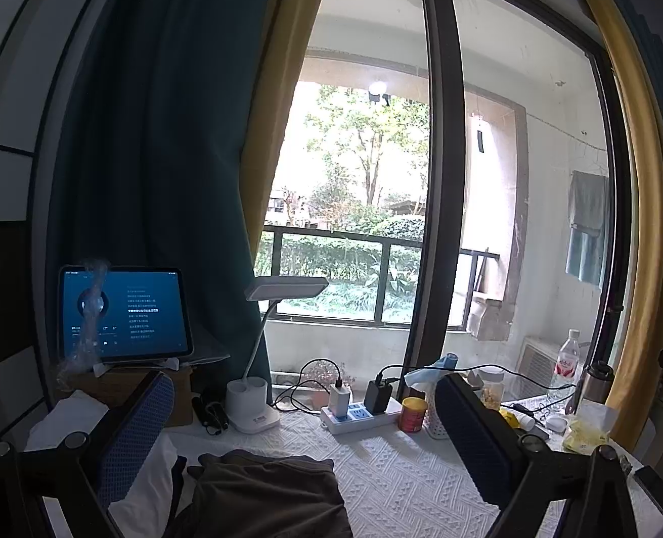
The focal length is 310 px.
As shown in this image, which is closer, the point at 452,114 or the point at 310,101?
the point at 452,114

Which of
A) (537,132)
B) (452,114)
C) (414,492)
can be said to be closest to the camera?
(414,492)

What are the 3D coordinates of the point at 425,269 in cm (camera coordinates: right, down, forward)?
(22.1, 0.0, 71.3)

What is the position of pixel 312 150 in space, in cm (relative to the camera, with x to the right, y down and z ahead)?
(-11.9, -80.7, 200.0)

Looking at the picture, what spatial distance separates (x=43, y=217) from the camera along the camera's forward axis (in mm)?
361

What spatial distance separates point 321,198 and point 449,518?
1.945 metres

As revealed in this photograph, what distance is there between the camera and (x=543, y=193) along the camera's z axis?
6.429 ft

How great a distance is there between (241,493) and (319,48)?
2.365m

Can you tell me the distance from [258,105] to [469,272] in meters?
2.174

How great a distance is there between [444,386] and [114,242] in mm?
617

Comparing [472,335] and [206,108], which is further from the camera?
[472,335]

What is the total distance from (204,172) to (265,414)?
47.0cm

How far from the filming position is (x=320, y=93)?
1.923 meters

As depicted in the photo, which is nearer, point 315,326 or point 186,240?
point 186,240

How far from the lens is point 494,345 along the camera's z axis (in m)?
2.155

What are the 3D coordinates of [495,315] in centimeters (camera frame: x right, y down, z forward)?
(127.1, 34.1, 213.4)

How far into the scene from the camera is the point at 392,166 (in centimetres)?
206.4

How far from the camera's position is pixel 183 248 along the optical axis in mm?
509

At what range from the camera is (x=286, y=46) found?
0.461 meters

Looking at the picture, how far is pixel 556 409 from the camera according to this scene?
601 mm

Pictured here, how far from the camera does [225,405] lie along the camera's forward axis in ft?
1.768

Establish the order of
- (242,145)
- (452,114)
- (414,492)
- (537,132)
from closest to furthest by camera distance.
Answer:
(414,492) → (242,145) → (452,114) → (537,132)

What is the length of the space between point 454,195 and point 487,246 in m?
1.754
